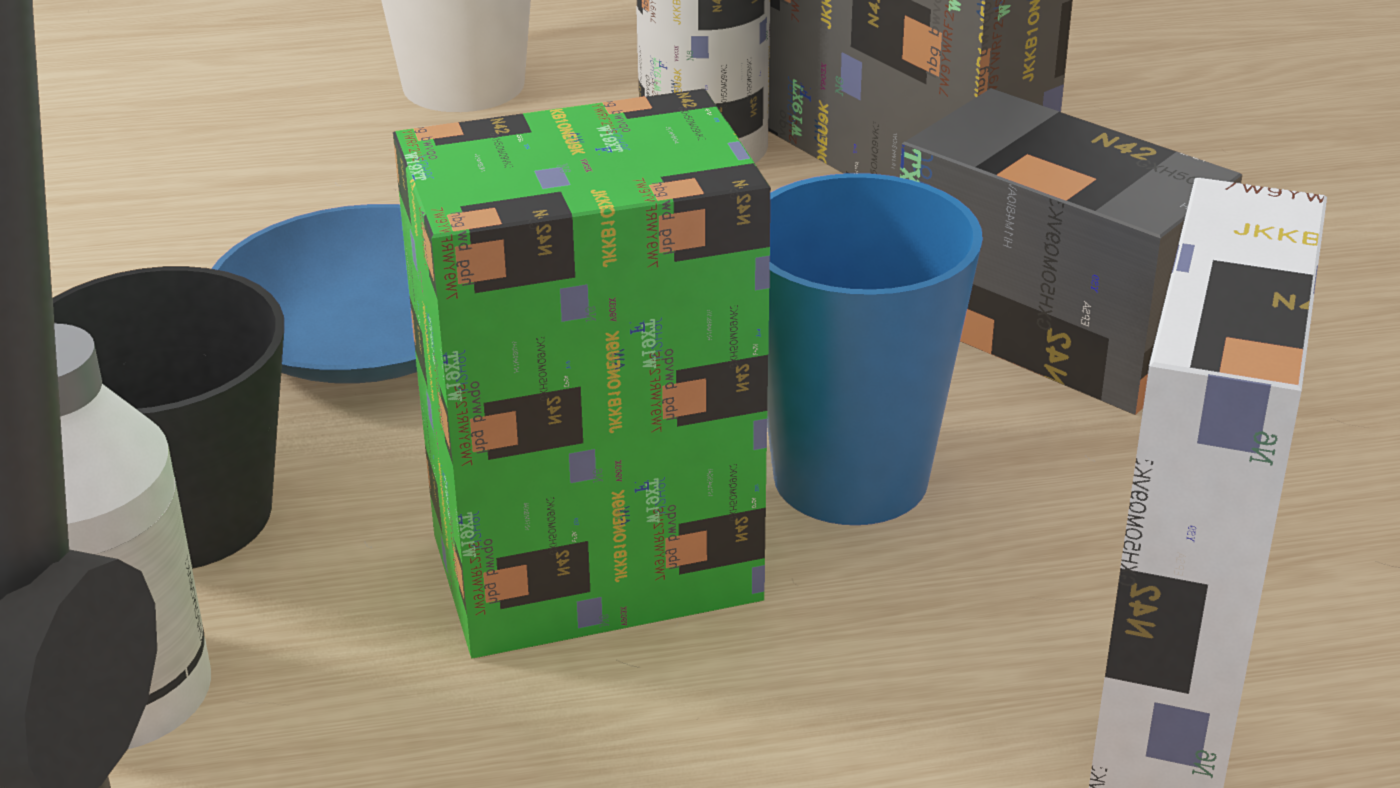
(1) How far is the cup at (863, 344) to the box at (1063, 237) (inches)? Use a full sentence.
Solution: The vector from the cup at (863, 344) to the box at (1063, 237) has a length of 5.1 inches.
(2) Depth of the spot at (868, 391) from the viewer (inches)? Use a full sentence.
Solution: The depth of the spot at (868, 391) is 26.7 inches.
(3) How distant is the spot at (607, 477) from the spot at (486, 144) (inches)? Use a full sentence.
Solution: The spot at (486, 144) and the spot at (607, 477) sit about 4.3 inches from each other.
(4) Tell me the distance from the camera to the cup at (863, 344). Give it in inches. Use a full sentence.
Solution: From the viewpoint of this photo, the cup at (863, 344) is 26.1 inches away.
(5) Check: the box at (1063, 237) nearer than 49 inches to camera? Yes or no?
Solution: yes
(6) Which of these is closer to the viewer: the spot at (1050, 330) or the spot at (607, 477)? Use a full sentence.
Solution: Of the spot at (1050, 330) and the spot at (607, 477), the one in front from the camera's view is the spot at (607, 477).
